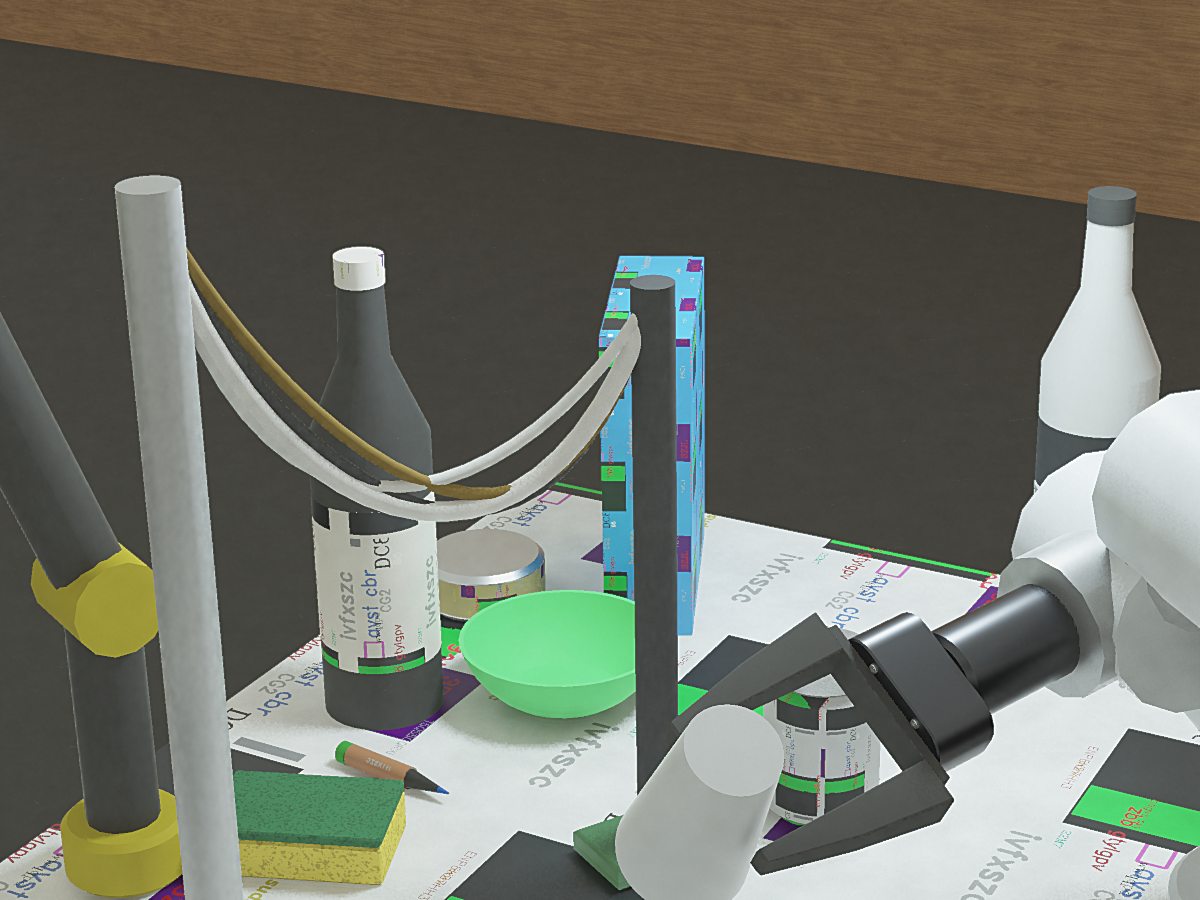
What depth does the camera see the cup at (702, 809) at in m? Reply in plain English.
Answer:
Roughly 1.11 meters.
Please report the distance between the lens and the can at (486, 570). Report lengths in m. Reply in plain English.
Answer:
Roughly 1.67 meters from the viewpoint.
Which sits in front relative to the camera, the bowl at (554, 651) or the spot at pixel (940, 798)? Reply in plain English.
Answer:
Looks like the spot at pixel (940, 798).
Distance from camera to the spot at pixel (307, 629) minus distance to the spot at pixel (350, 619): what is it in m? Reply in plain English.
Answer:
About 1.95 meters.
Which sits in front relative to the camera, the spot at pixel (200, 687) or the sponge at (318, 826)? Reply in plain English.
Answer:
The spot at pixel (200, 687) is nearer the lens.
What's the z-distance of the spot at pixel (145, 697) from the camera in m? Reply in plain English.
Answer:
The camera is 1.35 meters from the spot at pixel (145, 697).
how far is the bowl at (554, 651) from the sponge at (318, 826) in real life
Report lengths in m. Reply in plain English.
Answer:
They're about 0.28 meters apart.
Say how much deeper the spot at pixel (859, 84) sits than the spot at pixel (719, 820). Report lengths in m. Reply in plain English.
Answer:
It's 4.30 meters deeper.
